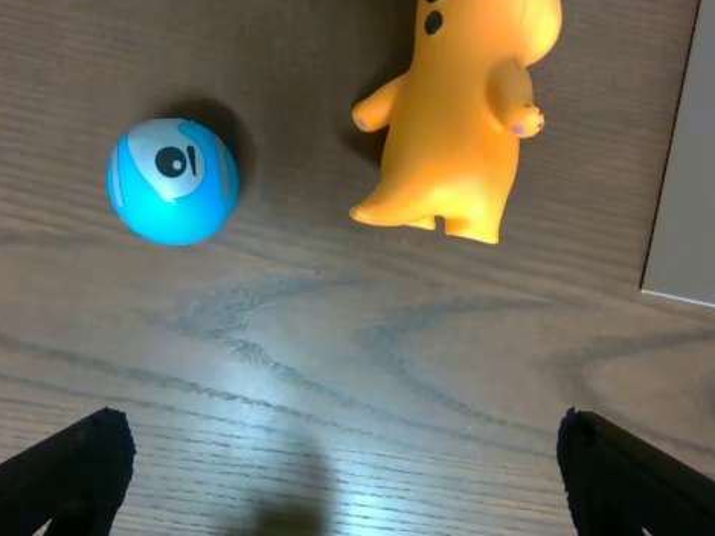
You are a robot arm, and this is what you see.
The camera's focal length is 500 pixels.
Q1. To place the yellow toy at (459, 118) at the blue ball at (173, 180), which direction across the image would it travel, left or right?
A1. left

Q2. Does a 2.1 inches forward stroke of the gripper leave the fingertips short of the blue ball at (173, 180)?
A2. yes

